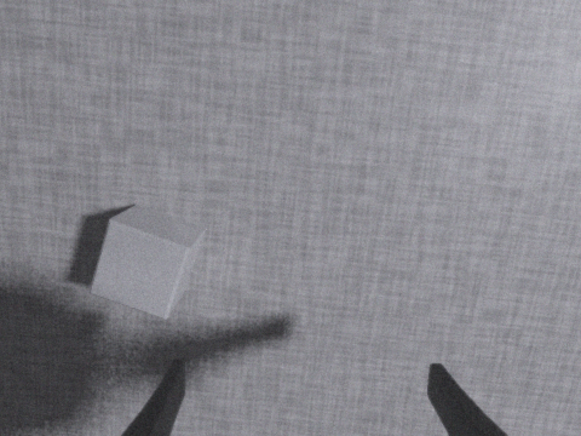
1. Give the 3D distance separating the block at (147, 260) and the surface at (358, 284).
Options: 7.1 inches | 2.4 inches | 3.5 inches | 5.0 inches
3.5 inches
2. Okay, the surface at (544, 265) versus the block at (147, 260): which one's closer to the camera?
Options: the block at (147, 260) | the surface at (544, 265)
the block at (147, 260)
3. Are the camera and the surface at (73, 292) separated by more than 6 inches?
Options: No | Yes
Yes
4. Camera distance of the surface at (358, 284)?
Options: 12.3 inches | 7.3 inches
7.3 inches
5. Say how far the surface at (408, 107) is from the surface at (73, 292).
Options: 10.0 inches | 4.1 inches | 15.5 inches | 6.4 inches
6.4 inches
